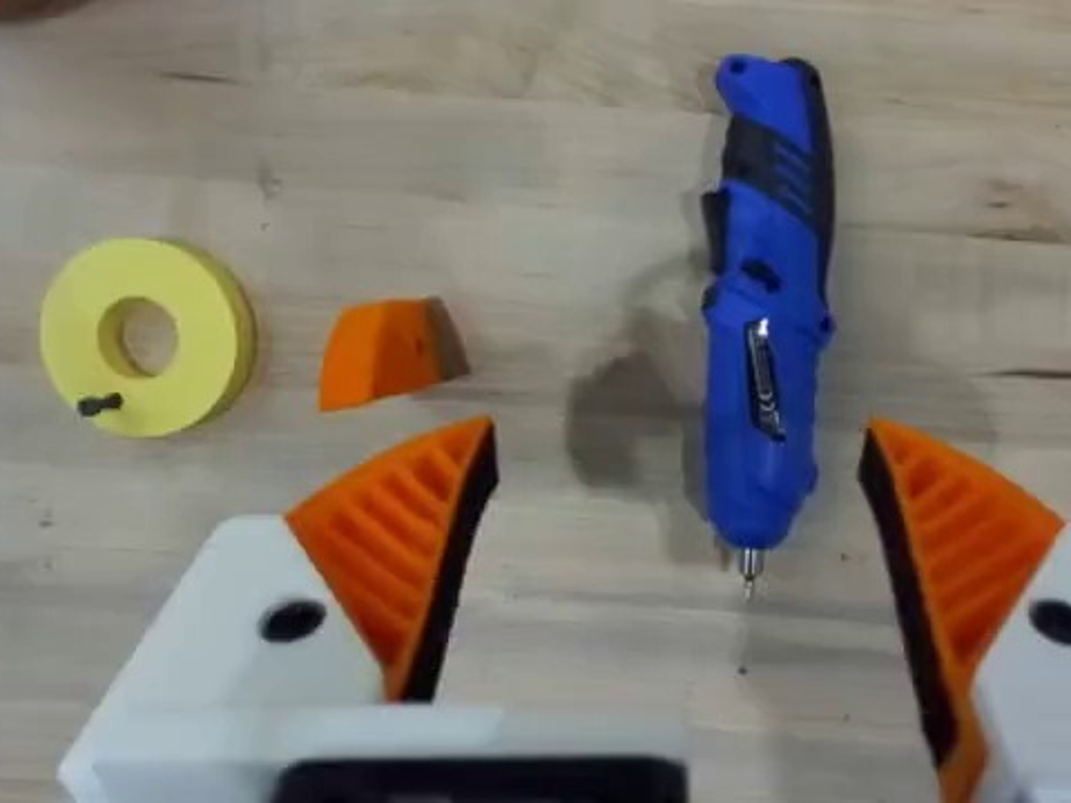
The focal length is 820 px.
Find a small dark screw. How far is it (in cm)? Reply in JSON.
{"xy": [99, 404], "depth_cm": 35.3}
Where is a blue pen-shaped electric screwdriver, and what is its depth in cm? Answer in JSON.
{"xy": [766, 313], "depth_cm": 32.9}
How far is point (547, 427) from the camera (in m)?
0.377
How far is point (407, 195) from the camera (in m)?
0.369
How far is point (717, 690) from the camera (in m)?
0.387
